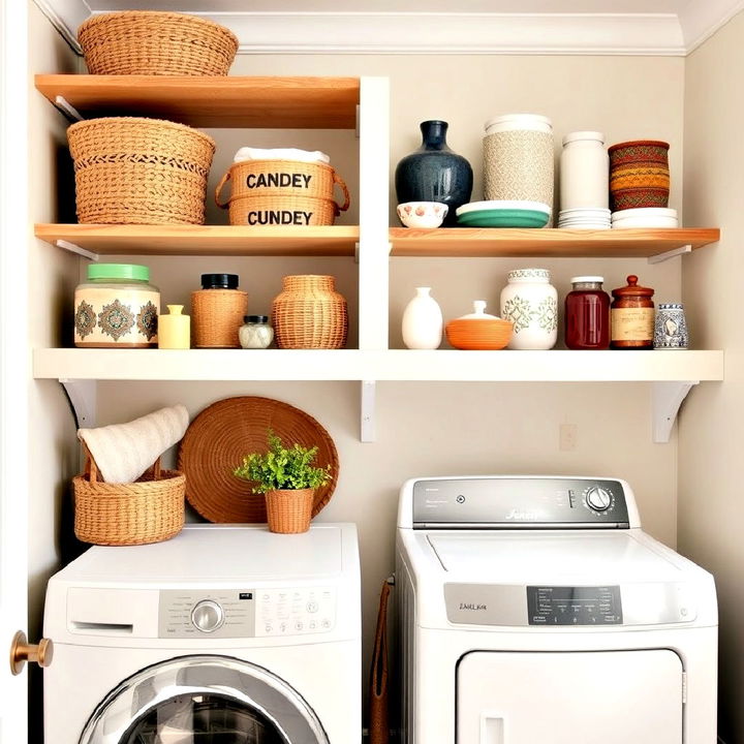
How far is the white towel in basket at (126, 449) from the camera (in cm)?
205.7
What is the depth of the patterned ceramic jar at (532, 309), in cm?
214.8
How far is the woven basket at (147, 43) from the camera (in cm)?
199.3
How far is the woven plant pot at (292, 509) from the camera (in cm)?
212.1
